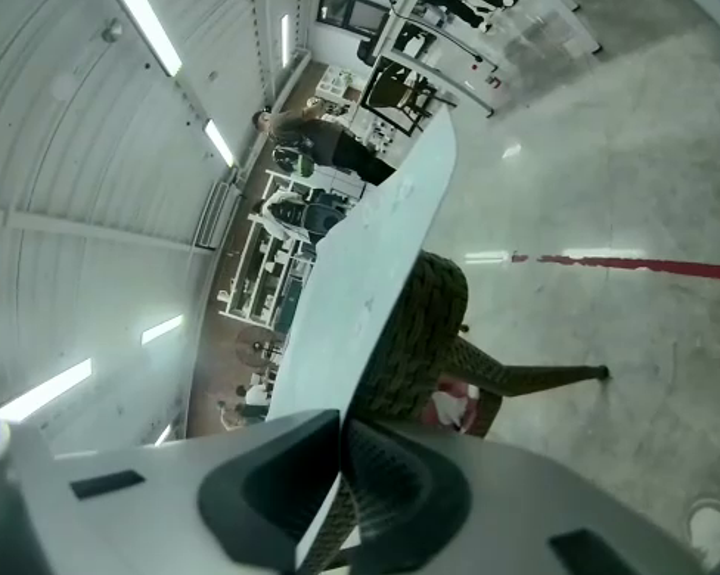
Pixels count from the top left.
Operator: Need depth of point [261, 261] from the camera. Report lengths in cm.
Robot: 432.1 centimeters
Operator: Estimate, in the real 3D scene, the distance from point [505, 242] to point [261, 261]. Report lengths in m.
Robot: 4.368 meters
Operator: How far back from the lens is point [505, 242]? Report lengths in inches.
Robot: 33.3 inches
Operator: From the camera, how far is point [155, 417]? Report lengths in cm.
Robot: 326.2 centimeters
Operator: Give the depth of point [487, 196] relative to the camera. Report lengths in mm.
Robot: 1017 millimeters
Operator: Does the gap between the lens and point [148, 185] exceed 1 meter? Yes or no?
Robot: yes
